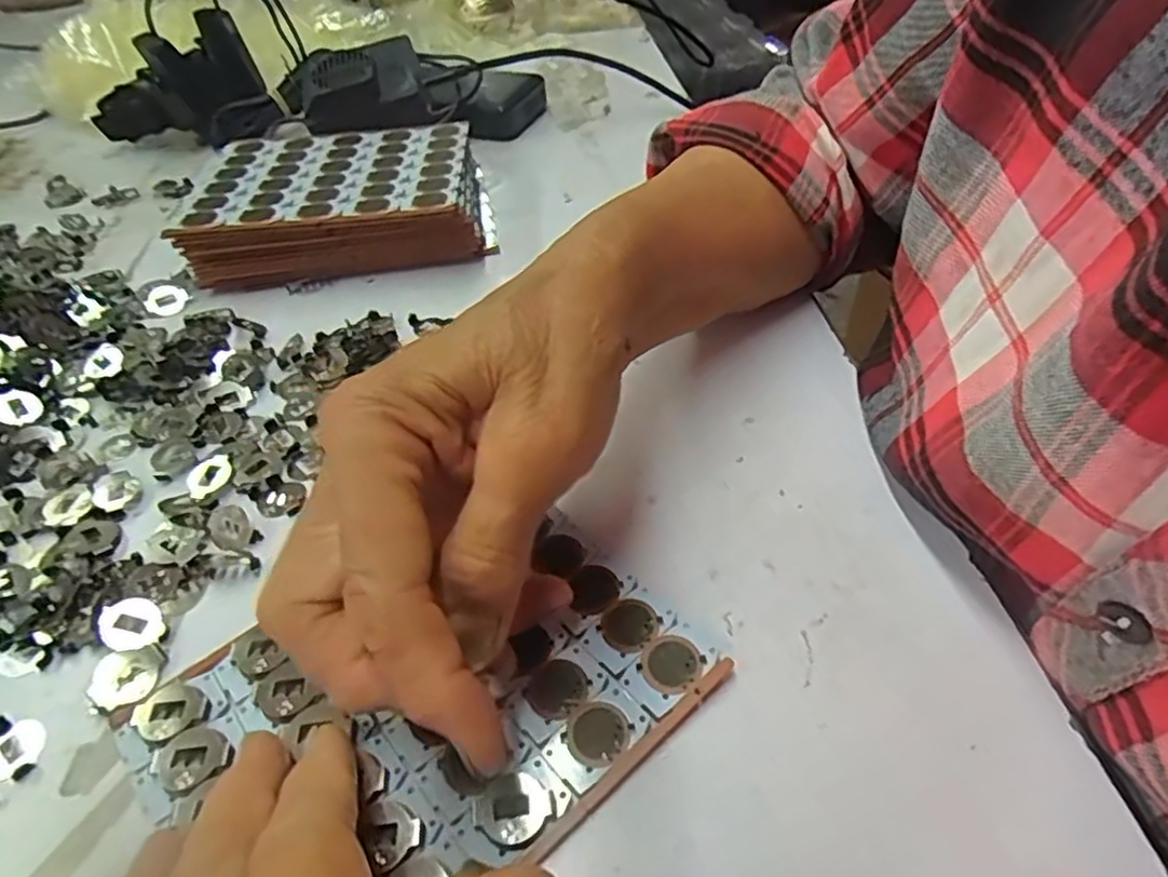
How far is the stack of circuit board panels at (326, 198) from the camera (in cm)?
40.6
